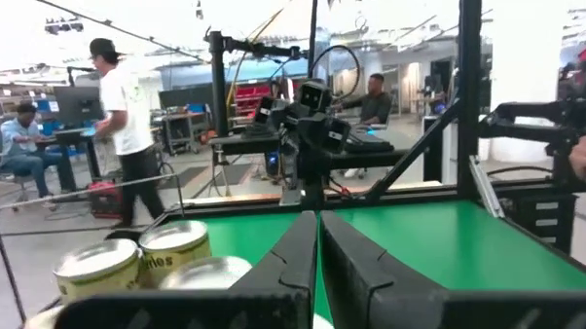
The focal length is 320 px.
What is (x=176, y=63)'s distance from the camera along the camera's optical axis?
495.3 centimetres

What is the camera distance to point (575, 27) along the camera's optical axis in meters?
3.782

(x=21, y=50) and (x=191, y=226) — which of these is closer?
(x=191, y=226)

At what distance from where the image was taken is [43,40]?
452.6 centimetres

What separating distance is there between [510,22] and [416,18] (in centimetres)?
123.0

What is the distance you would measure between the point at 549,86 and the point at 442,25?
5.365 ft

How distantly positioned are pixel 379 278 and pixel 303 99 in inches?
22.57

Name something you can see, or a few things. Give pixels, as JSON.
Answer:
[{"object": "white shirt", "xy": [134, 128]}]

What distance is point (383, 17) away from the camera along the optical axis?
4395mm

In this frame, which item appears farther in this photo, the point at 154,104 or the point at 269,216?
the point at 154,104

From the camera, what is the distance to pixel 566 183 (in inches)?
28.04

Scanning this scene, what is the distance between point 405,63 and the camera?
4491 millimetres

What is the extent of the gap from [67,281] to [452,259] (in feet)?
1.632

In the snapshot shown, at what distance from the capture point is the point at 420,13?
4.341m

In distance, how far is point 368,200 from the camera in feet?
2.497

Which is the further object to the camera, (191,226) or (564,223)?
(564,223)

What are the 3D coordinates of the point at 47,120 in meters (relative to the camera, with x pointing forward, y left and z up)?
(4.453, 3.534, 0.637)

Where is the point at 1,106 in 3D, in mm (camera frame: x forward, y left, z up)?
(4604, 4338, 862)
